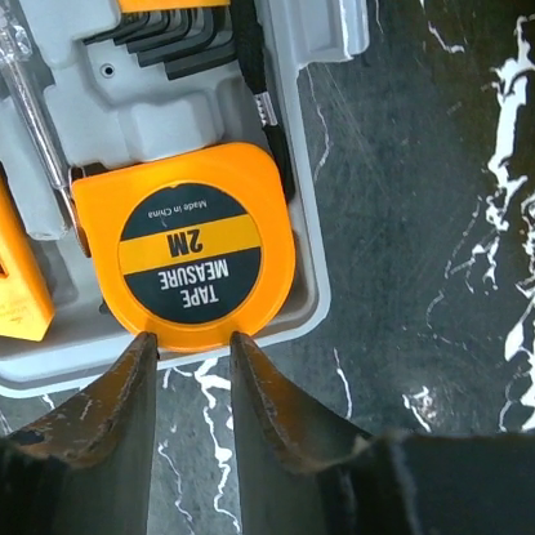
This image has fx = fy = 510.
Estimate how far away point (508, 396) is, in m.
0.208
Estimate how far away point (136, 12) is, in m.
0.126
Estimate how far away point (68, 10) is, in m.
0.126
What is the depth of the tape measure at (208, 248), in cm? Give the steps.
True size ≈ 5.5 cm
Endpoints: (98, 275), (290, 229)
Size in pixels = √((290 - 98)² + (275 - 229)²) = 197 px
Distance = focal length · true size / size in pixels = 510 · 5.5 / 197 = 14.2 cm
